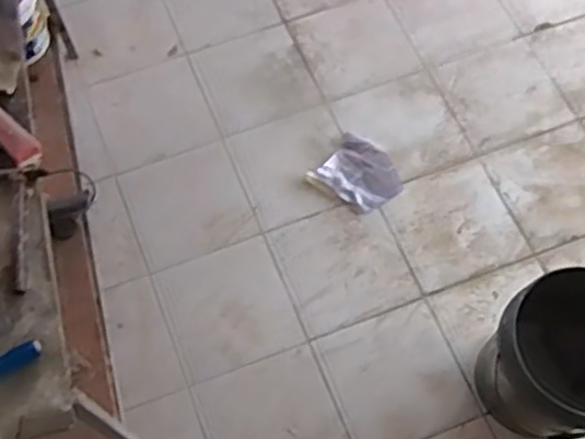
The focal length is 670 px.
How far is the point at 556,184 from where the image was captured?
1.761 metres

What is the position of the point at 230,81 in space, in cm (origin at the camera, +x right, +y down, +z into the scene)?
(-17.8, -37.7, 190.4)

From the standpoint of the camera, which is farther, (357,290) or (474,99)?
(474,99)

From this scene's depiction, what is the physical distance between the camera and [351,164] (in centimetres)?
178.4

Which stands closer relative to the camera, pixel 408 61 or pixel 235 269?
pixel 235 269

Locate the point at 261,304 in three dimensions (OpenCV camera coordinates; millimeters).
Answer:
(-77, 210, 1620)

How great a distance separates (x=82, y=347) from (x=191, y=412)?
11.47 inches

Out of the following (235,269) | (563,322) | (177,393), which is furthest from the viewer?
(235,269)

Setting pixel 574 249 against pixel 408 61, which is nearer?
pixel 574 249

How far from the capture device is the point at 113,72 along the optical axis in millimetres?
1891

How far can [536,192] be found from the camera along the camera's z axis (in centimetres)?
175.7

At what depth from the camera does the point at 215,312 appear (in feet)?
5.272

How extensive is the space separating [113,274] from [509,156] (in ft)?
3.455

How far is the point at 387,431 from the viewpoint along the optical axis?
147.9 centimetres

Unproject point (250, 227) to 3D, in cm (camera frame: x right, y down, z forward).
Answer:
(-10.9, 2.4, 171.0)

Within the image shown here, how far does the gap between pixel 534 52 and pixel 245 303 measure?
1073mm

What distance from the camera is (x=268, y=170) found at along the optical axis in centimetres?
177.9

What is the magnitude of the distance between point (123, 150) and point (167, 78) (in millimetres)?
254

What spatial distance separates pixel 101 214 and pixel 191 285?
0.974 feet

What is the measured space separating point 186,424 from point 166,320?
0.251m

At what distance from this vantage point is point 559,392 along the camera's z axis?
1297mm

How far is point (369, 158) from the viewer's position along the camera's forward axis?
179.5 cm

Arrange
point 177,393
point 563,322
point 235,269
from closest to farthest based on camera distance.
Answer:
point 563,322 → point 177,393 → point 235,269
